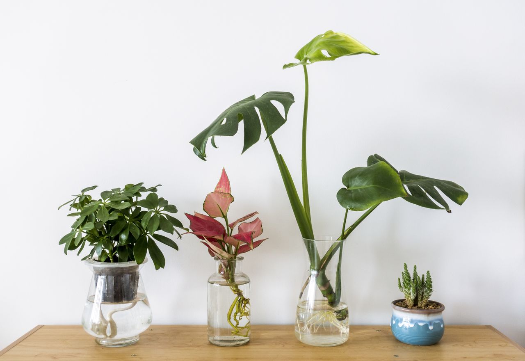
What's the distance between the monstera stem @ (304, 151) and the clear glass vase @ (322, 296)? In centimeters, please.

27

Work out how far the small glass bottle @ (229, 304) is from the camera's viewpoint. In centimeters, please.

123

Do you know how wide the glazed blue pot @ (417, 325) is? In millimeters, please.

100

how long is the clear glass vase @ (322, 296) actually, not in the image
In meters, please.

0.20

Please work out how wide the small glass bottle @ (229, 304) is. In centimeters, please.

8

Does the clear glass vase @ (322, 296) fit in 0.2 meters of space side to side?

yes

